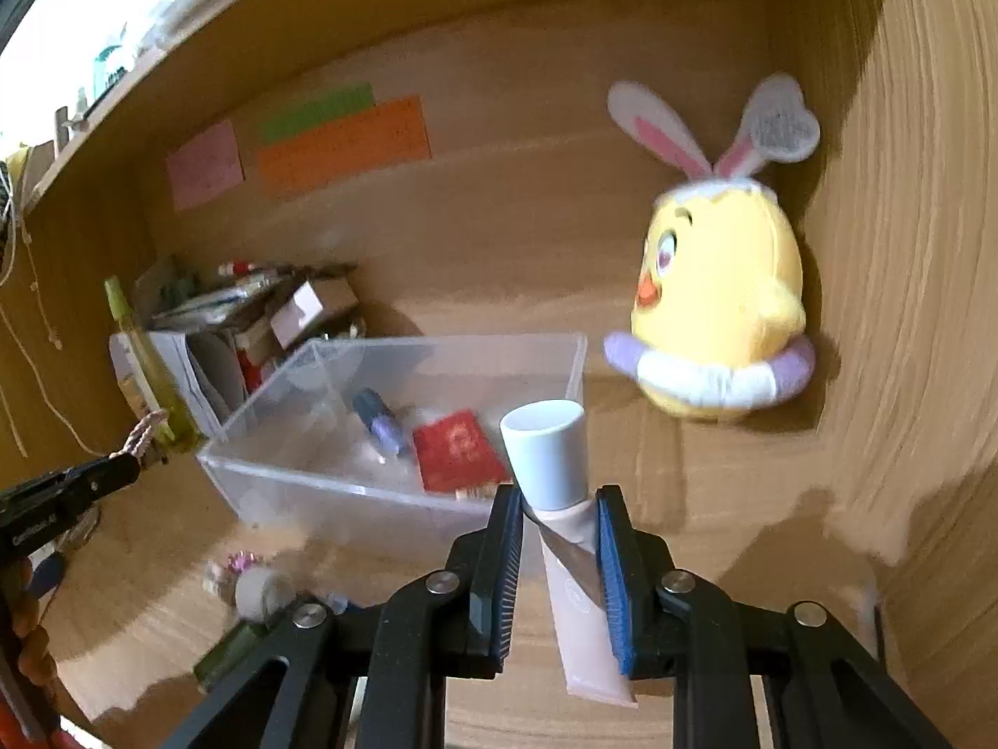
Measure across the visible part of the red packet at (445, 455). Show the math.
Real size ≈ 5.6 cm
Edges: (417, 462), (490, 444)
Size in pixels = √((490 − 417)² + (462 − 444)²) = 75 px
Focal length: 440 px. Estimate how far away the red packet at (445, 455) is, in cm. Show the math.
Distance = focal length × real size / size in pixels = 440 × 5.6 / 75 = 32.9 cm
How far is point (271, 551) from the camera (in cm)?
25.8
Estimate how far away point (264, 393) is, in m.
0.298
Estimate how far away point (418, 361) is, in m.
0.344
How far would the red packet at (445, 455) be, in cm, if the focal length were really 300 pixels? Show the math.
Distance = focal length × real size / size in pixels = 300 × 5.6 / 75 = 22.4 cm
